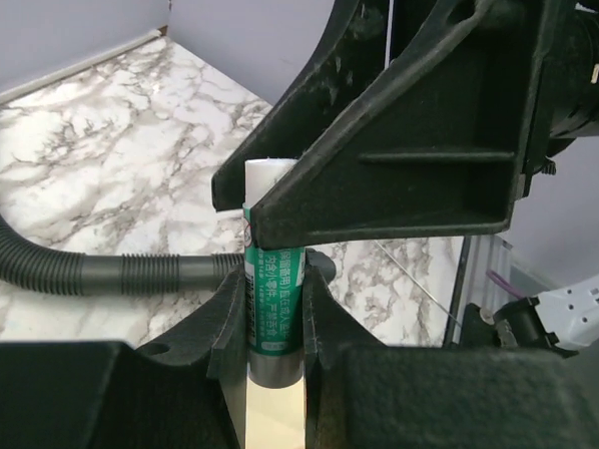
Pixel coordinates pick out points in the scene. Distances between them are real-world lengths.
Question: The spot at (x=156, y=218) and the spot at (x=67, y=153): distance? Answer in a sentence.
Answer: The actual distance between the spot at (x=156, y=218) and the spot at (x=67, y=153) is close to 15.3 centimeters.

Question: How far back from the lens is the spot at (x=472, y=3)? Answer in a sentence.
Answer: Seen from the camera, the spot at (x=472, y=3) lies at a depth of 10.6 centimeters.

Question: Depth of the spot at (x=274, y=21) from the viewer? Answer in a sentence.
Answer: The distance between the camera and the spot at (x=274, y=21) comes out to 70.8 centimeters.

Question: Quick sanity check: the spot at (x=580, y=60) more than 8 centimeters out from the camera?
Answer: yes

Question: Estimate how far from the lens the spot at (x=67, y=153) is. Answer in a sentence.
Answer: The spot at (x=67, y=153) lies at roughly 52.8 centimeters from the camera.

Question: Which object has the greater depth, the spot at (x=260, y=351) or the spot at (x=126, y=176)? Answer in a sentence.
Answer: Of the spot at (x=260, y=351) and the spot at (x=126, y=176), the one farther from the camera is the spot at (x=126, y=176).

Question: Can you tell how far the spot at (x=156, y=218) is from the camera? Answer in a sentence.
Answer: The spot at (x=156, y=218) sits 52.2 centimeters from the camera.

